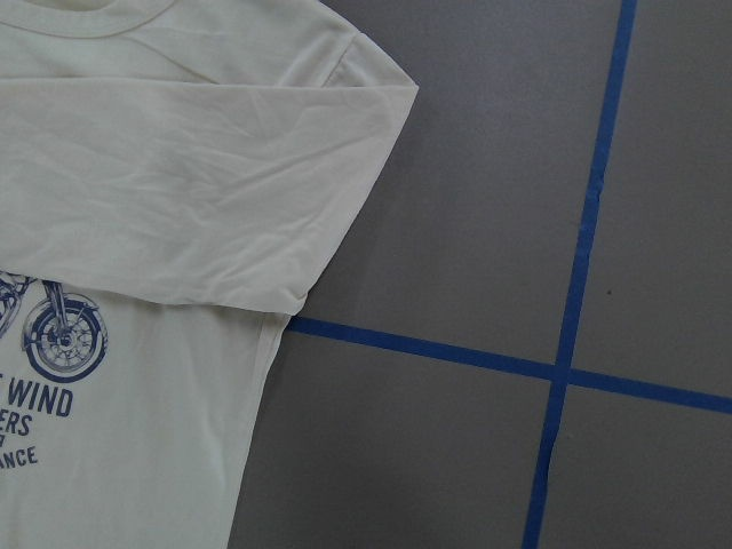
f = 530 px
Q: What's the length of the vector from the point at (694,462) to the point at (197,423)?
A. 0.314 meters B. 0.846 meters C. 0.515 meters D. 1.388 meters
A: A
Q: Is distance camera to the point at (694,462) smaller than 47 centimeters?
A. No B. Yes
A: B
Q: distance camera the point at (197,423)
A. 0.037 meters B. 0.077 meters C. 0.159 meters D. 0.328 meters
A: D
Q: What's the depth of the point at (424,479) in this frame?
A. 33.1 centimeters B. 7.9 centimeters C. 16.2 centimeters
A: A
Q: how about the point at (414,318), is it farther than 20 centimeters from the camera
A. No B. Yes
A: B
